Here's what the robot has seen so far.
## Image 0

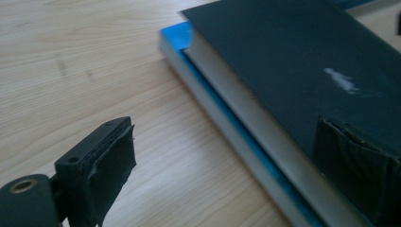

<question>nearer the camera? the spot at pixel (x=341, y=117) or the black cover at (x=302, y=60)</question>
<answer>spot at pixel (x=341, y=117)</answer>
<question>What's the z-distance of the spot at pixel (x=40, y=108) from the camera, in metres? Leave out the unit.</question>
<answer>0.173</answer>
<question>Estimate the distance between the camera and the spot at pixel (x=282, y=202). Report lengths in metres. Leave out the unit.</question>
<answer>0.144</answer>
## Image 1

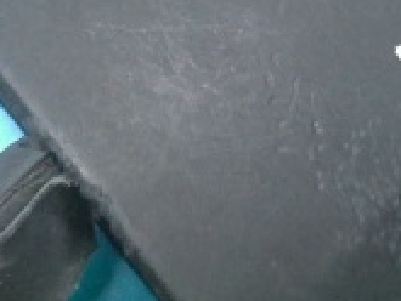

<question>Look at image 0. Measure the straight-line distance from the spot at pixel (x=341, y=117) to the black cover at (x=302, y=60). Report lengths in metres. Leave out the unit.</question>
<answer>0.047</answer>
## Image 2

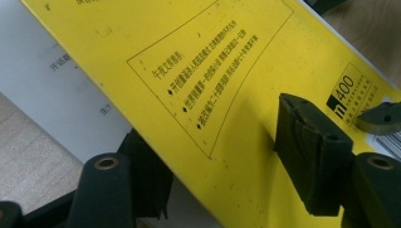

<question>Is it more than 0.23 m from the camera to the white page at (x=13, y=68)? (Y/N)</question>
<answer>N.</answer>
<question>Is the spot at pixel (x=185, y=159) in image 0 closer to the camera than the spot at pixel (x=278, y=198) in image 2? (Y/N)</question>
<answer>N.</answer>
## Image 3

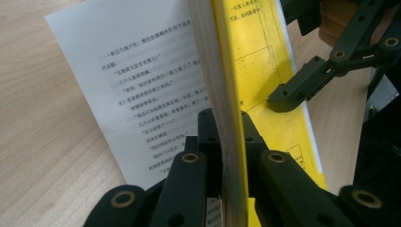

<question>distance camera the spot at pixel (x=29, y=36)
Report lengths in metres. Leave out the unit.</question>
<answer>0.207</answer>
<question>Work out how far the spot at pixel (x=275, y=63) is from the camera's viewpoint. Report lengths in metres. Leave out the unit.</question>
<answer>0.128</answer>
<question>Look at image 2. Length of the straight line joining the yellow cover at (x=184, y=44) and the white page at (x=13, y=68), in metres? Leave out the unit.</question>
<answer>0.076</answer>
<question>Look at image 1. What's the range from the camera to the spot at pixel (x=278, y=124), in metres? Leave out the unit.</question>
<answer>0.083</answer>
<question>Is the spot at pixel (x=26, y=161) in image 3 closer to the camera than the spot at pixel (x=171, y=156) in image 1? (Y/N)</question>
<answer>N.</answer>
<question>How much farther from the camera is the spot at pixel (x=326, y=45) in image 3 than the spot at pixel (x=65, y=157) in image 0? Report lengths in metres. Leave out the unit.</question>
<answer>0.297</answer>
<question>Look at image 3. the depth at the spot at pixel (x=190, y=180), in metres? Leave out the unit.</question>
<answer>0.063</answer>
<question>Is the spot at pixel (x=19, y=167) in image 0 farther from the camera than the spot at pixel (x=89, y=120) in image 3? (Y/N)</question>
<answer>N.</answer>
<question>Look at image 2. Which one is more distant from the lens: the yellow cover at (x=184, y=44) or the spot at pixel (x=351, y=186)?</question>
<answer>yellow cover at (x=184, y=44)</answer>
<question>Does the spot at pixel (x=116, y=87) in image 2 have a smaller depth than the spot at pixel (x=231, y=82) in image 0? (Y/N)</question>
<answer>Y.</answer>
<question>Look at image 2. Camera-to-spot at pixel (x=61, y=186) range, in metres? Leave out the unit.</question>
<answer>0.110</answer>
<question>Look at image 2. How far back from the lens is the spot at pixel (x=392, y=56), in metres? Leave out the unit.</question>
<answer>0.194</answer>
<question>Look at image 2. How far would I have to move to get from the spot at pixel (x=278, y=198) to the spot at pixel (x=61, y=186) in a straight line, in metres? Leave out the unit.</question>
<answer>0.084</answer>
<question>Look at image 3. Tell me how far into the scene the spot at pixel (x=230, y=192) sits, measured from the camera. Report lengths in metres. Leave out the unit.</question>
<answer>0.078</answer>
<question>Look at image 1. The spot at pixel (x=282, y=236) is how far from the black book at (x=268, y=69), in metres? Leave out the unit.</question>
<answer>0.027</answer>
